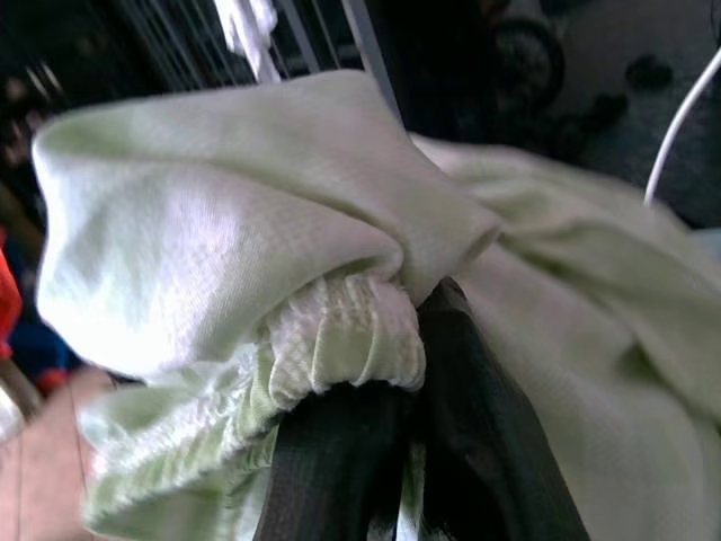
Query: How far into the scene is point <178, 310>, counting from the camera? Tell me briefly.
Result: Maybe 6.6 cm.
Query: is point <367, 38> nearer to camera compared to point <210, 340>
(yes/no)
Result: no
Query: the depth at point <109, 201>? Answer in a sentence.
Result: I'd say 6.6 cm.
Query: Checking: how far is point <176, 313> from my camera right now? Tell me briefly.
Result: 6.7 cm or so.
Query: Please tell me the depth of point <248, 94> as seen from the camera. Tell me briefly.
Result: Somewhere near 7.7 cm.
